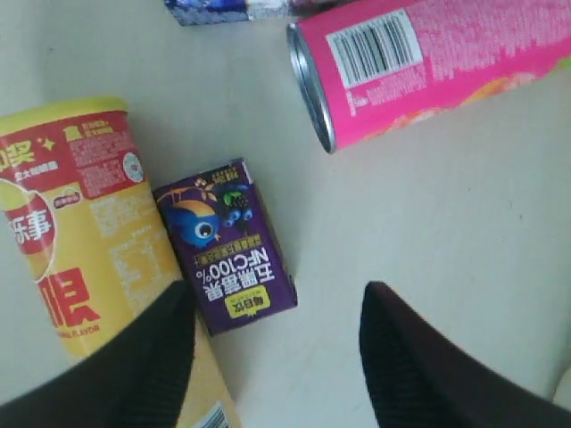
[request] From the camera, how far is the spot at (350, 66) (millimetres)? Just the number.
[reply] 184
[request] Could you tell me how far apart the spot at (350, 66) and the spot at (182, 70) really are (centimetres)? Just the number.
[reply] 10.8
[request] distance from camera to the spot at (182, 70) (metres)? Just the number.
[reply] 0.249
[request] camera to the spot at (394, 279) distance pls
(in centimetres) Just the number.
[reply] 27.0
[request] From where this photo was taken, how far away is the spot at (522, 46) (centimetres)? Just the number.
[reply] 19.0
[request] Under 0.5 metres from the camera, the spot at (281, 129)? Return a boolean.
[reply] true
